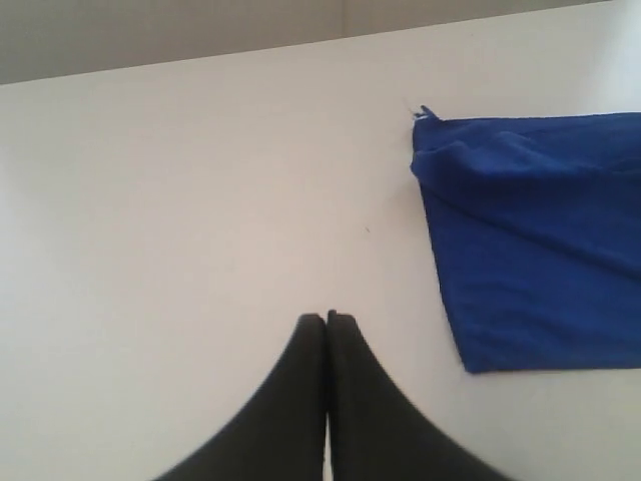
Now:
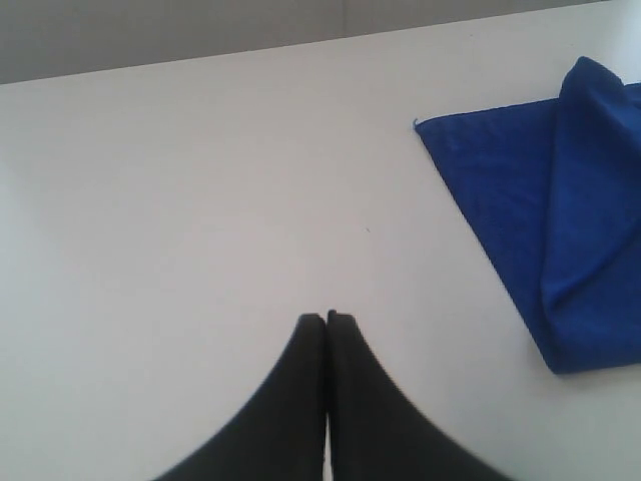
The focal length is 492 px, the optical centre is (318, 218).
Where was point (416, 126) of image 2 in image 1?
[415, 126]
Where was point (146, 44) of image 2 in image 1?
[147, 44]
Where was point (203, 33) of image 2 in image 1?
[204, 33]
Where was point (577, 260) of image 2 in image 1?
[573, 262]
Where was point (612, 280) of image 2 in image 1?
[607, 282]
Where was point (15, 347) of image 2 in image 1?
[15, 345]
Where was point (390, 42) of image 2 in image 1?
[389, 43]
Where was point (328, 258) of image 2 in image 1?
[325, 258]
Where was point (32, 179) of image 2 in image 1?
[33, 179]
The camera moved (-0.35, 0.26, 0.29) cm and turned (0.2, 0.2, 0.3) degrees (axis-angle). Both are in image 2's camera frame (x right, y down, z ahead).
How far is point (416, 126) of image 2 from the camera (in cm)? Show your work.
Match in image 1: (415, 126)
Lens distortion: small
With the camera's turn undone = (415, 126) rotated by (-0.2, -0.2, -0.3) degrees = (413, 127)
Disparity in x = 413 - 416 = -3 px, too small to triangulate
Estimated depth: about 53.3 cm
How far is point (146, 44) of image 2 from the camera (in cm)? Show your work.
Match in image 1: (147, 44)
Lens distortion: small
With the camera's turn undone = (147, 44) rotated by (-0.2, -0.2, -0.3) degrees = (144, 47)
Disparity in y = 47 - 44 = 3 px, too small to triangulate
Estimated depth: about 71.9 cm
